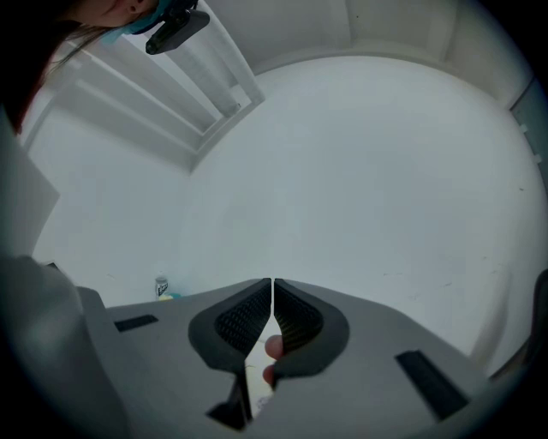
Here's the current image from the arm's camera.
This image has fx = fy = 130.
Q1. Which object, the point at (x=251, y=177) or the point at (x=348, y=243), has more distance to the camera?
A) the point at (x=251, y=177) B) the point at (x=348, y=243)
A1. A

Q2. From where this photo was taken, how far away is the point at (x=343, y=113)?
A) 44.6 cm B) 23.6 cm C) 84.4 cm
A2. A

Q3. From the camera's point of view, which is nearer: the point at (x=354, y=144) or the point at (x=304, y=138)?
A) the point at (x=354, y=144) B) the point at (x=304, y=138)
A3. A

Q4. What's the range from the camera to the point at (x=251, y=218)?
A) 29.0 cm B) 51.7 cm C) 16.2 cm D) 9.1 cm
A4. B

